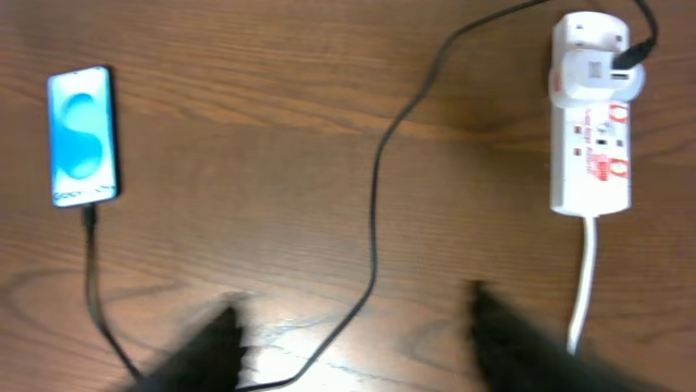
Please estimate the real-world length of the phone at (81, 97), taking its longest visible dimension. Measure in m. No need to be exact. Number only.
0.15
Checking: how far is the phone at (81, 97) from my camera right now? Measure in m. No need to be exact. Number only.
0.40
